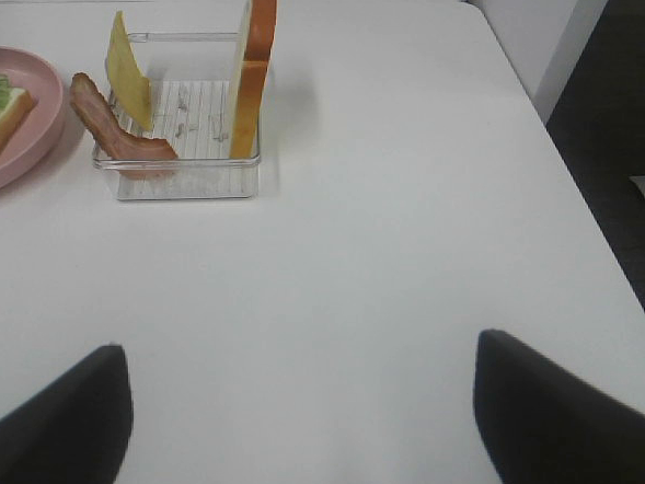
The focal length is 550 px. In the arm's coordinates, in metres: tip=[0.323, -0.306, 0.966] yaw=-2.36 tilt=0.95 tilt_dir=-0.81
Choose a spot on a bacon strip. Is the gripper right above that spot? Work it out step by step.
Bacon strip: at (123, 146)
Spot straight below the gripper: below the picture
Error right in the picture ≈ -0.126 m
Error up in the picture ≈ 0.268 m
Picture right, in the arm's axes = (cos(yaw), sin(yaw)) = (cos(-2.36), sin(-2.36)) = (-0.710, -0.704)
Picture up, in the arm's axes = (-sin(yaw), cos(yaw)) = (0.704, -0.710)
Move = error right × picture right + error up × picture up = -0.126 × (-0.710, -0.704) + 0.268 × (0.704, -0.710) = (0.278, -0.102) m
Target = tip + move = (0.323, -0.306) + (0.278, -0.102) = (0.601, -0.408) m
Distance to move = √(0.278² + (-0.102)²) = 0.296 m
Lined up (within 0.02 m)? 0.296 ≥ 0.02, so no
